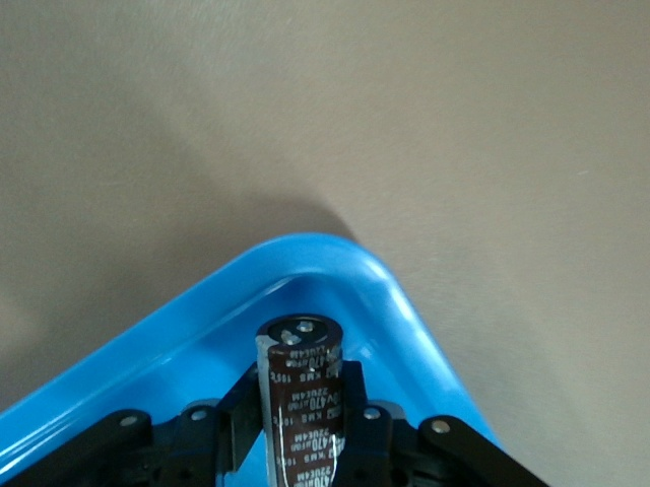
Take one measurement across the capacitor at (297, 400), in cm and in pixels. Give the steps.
True size ~ 2.7 cm
Opposite edges: (261, 401), (341, 400)
Size in the image = sqrt((341 - 261)**2 + (401 - 400)**2) = 80 px
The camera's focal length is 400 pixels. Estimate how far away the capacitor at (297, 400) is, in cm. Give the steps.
Depth = focal length * true size / size in the image = 400 * 2.7 / 80 = 13.5 cm
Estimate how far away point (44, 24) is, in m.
0.134
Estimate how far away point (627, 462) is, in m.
0.206
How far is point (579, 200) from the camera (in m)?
0.168
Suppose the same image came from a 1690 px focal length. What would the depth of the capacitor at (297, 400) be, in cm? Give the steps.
Depth = focal length * true size / size in the image = 1690 * 2.7 / 80 = 57.0 cm
